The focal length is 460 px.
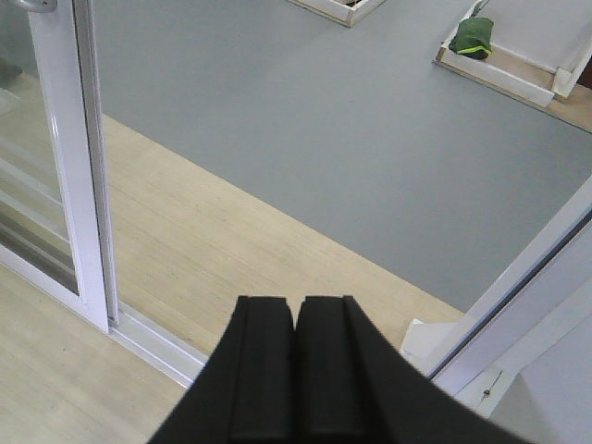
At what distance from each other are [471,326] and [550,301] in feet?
0.429

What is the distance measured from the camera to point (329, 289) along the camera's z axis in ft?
4.210

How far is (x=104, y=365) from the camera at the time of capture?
100.6cm

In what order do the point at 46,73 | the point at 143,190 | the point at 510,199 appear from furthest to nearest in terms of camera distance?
the point at 510,199 → the point at 143,190 → the point at 46,73

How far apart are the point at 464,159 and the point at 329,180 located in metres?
0.662

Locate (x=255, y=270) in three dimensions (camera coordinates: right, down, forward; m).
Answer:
(-0.106, 0.179, 1.268)

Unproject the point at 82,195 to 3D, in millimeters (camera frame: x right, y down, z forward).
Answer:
(-359, -18, 785)

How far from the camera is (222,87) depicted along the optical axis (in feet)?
6.207

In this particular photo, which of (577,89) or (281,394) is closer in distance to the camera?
(281,394)

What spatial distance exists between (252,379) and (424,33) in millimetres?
2990

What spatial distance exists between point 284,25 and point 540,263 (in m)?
2.238

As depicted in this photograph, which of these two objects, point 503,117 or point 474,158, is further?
point 503,117

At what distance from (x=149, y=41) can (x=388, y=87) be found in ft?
3.643

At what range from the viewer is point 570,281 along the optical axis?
41.5cm

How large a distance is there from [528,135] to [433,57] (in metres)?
0.700

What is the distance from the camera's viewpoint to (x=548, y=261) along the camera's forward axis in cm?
42.4

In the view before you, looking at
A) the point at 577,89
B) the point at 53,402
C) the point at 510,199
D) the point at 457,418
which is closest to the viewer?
the point at 457,418

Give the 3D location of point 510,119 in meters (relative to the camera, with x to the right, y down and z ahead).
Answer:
(1.051, -0.421, 2.243)

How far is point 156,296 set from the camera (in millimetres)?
1146

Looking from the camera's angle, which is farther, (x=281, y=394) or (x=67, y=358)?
(x=67, y=358)

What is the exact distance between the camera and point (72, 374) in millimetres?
982

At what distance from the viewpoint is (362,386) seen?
0.279 feet

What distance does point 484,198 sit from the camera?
1768mm
